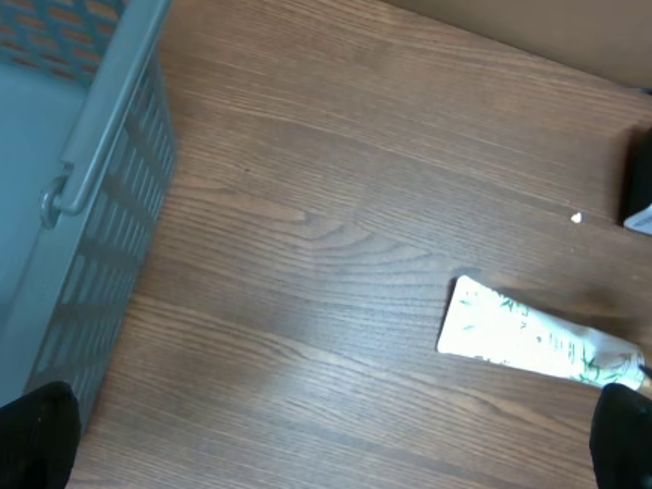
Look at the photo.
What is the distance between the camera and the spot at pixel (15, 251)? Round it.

About 45 cm

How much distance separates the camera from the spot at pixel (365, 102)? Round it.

About 52 cm

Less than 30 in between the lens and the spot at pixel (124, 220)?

Yes

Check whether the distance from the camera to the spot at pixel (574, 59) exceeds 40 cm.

Yes

